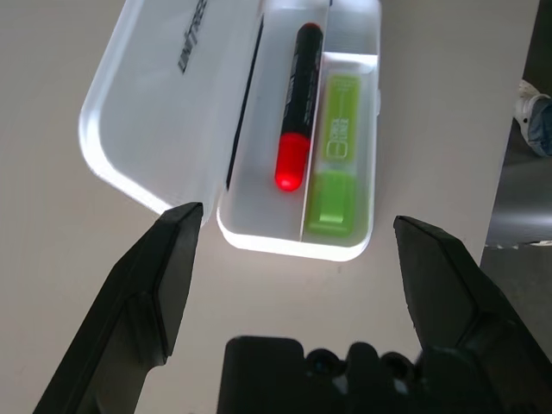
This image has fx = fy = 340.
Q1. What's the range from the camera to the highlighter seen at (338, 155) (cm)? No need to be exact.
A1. about 20 centimeters

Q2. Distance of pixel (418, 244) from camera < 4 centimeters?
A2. no

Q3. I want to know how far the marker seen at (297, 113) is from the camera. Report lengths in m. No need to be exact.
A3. about 0.20 meters

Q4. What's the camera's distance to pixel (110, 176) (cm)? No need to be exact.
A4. about 13 centimeters

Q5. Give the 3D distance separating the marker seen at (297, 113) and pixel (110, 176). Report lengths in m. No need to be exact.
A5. about 0.12 meters

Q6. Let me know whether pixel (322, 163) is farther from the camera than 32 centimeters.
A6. no

